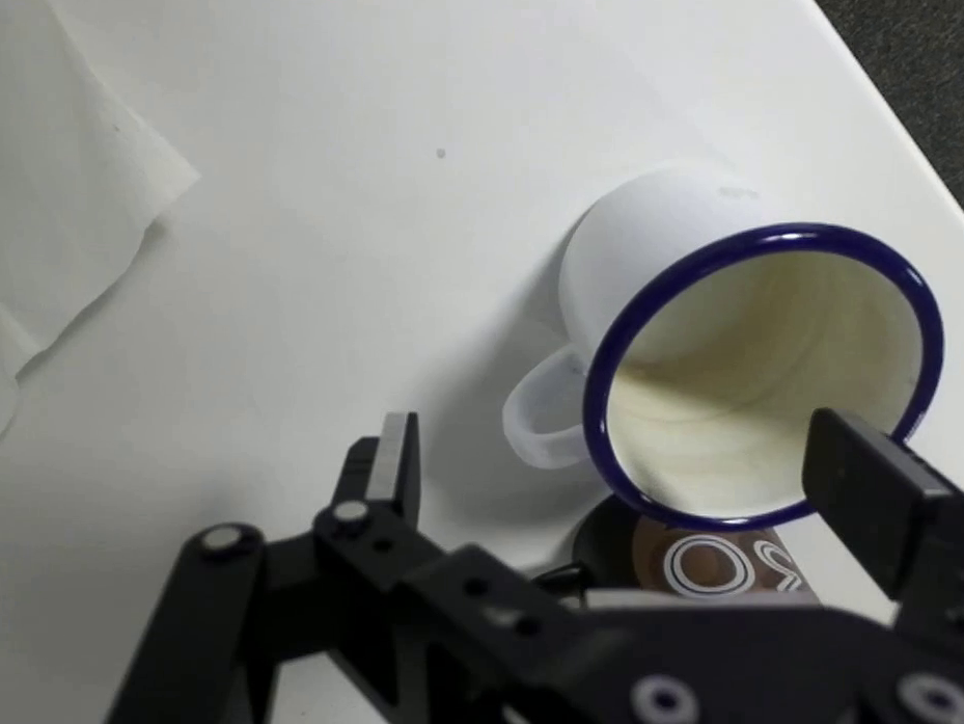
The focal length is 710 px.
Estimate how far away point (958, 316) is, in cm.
26.8
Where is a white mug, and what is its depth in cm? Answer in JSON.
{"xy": [749, 322], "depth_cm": 25.5}
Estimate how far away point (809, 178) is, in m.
0.238
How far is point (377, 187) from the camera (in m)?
0.230
